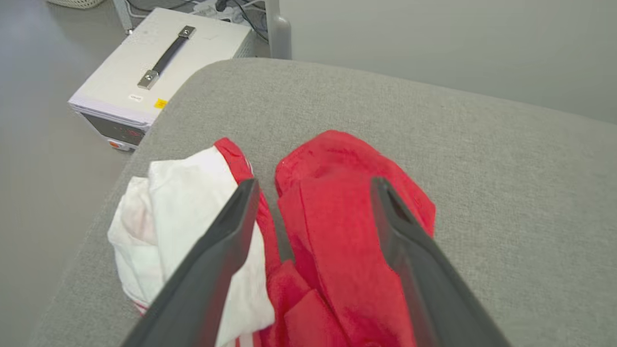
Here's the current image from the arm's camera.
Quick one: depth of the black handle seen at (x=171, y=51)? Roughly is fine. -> 57 centimetres.
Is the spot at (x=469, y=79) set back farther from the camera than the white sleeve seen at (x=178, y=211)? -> Yes.
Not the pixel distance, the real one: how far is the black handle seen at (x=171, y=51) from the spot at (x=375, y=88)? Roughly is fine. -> 48 centimetres.
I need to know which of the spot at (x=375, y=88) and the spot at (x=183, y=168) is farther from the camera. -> The spot at (x=375, y=88).
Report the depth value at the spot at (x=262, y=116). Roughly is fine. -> 27 centimetres.
